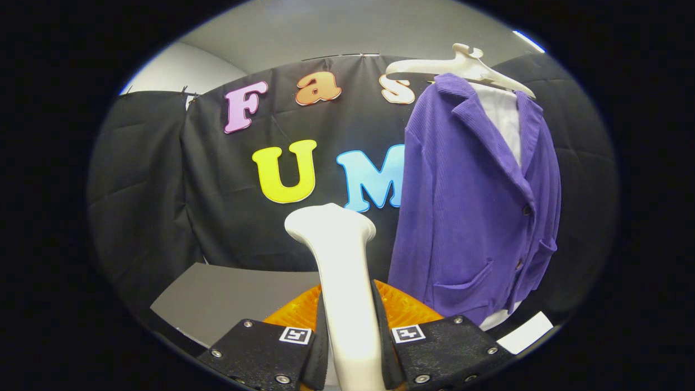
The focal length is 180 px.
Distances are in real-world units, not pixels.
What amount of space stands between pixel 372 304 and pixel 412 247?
0.20 metres

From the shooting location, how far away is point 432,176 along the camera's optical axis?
0.773 ft

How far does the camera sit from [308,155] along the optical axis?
795mm

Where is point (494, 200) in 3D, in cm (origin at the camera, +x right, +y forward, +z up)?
(22.7, 21.7, -0.5)

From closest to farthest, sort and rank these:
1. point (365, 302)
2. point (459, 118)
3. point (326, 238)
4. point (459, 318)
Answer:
point (459, 318) < point (365, 302) < point (326, 238) < point (459, 118)

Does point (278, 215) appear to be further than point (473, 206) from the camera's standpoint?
Yes

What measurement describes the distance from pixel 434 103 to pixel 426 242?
246mm

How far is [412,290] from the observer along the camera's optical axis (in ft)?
0.90

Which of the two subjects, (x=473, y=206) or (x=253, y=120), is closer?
(x=473, y=206)

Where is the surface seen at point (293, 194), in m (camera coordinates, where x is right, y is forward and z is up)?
(-0.247, 0.809, 0.009)

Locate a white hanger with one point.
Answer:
(462, 66)

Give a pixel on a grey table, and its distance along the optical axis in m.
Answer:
[222,301], 0.252 m

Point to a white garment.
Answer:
(504, 119)

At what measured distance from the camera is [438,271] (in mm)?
244

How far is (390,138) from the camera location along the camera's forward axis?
2.536 ft

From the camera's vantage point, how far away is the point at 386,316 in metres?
0.08

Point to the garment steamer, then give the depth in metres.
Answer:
(343, 276), 0.116 metres

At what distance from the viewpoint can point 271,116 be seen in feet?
2.48

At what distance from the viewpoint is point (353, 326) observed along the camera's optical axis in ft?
0.26

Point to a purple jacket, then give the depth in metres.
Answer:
[469, 203], 0.225 metres

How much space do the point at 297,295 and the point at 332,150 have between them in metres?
0.67

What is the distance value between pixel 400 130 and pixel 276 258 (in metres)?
0.92

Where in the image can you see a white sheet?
[527, 332]
